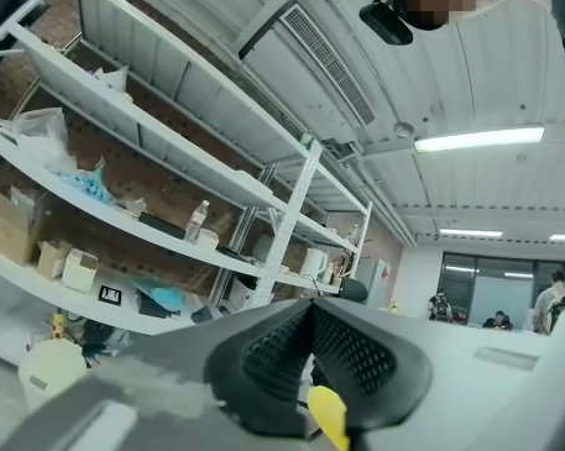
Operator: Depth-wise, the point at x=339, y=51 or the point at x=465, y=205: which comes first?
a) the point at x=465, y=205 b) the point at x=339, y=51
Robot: b)
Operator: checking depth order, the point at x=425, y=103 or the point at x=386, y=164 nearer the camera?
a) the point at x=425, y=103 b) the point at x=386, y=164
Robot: a)
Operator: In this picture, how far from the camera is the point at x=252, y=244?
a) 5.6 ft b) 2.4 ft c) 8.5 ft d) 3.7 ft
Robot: a)
